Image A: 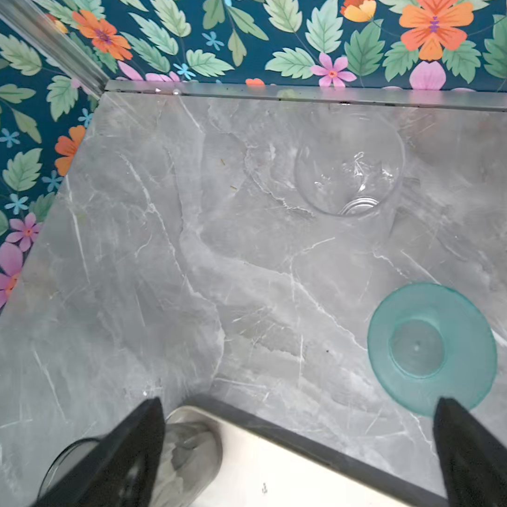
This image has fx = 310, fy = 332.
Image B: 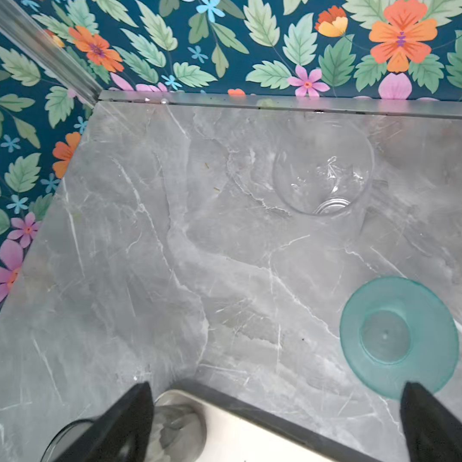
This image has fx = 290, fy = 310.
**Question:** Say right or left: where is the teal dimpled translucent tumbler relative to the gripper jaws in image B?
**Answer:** right

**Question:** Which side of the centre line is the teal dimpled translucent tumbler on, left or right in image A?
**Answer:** right

